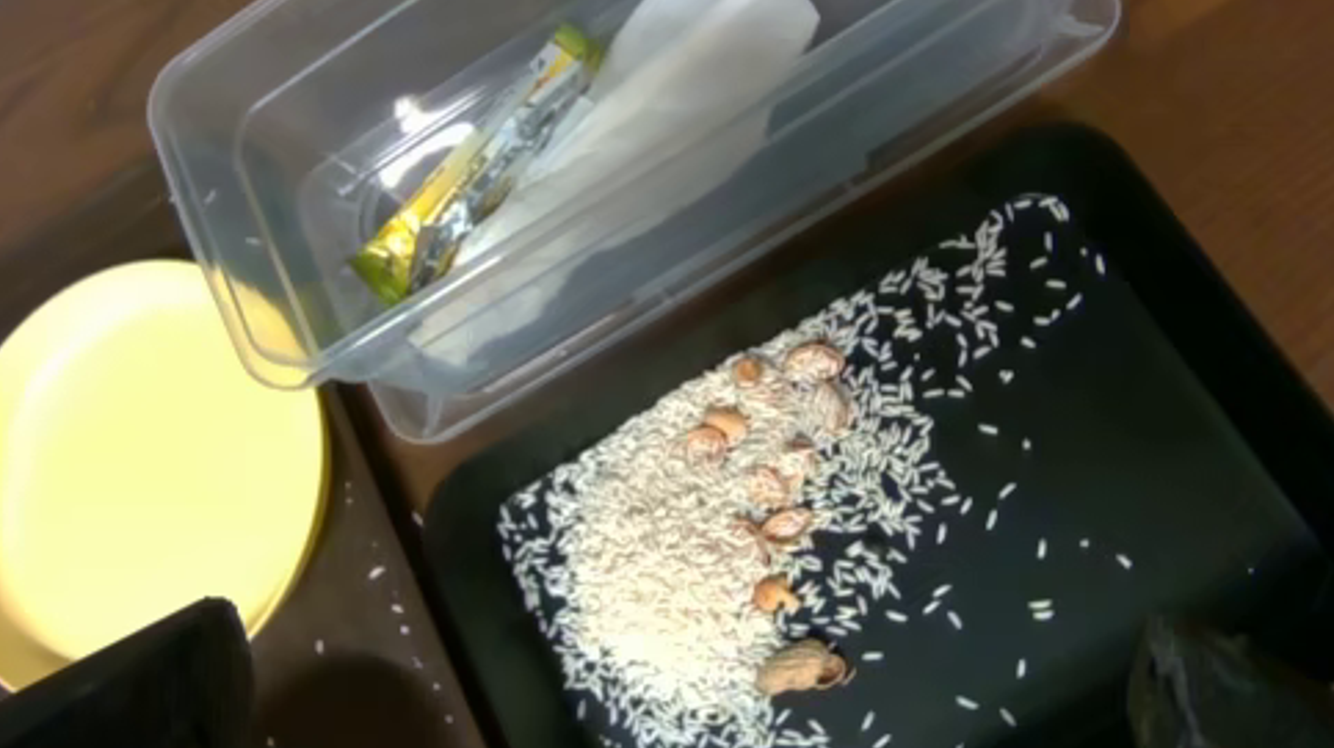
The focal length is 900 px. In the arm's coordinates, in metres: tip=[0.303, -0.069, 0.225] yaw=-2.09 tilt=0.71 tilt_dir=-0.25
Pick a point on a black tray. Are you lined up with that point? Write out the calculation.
Black tray: at (1200, 470)
Going straight down, the gripper lands at: (828, 616)
Offset right in the image: about 0.125 m
Offset up in the image: about 0.048 m
Image right, in the arm's axes = (cos(yaw), sin(yaw)) = (cos(-2.09), sin(-2.09)) = (-0.496, -0.868)
Image up, in the arm's axes = (-sin(yaw), cos(yaw)) = (0.868, -0.496)
Move = offset right * image right + offset up * image up = 0.125 * (-0.496, -0.868) + 0.048 * (0.868, -0.496) = (-0.020, -0.132) m
New position = tip + move = (0.303, -0.069) + (-0.020, -0.132) = (0.283, -0.201) m
Distance to move = sqrt((-0.020)^2 + (-0.132)^2) = 0.134 m
Lined up (within 0.02 m)? 0.134 >= 0.02, so no
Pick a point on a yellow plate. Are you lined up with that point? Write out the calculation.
Yellow plate: at (131, 473)
Going straight down, the gripper lands at: (828, 616)
Offset right in the image: about -0.294 m
Offset up in the image: about 0.055 m
Image right, in the arm's axes = (cos(yaw), sin(yaw)) = (cos(-2.09), sin(-2.09)) = (-0.496, -0.868)
Image up, in the arm's axes = (-sin(yaw), cos(yaw)) = (0.868, -0.496)
Move = offset right * image right + offset up * image up = -0.294 * (-0.496, -0.868) + 0.055 * (0.868, -0.496) = (0.194, 0.228) m
New position = tip + move = (0.303, -0.069) + (0.194, 0.228) = (0.497, 0.159) m
Distance to move = sqrt(0.194^2 + 0.228^2) = 0.299 m
Lined up (within 0.02 m)? 0.299 >= 0.02, so no
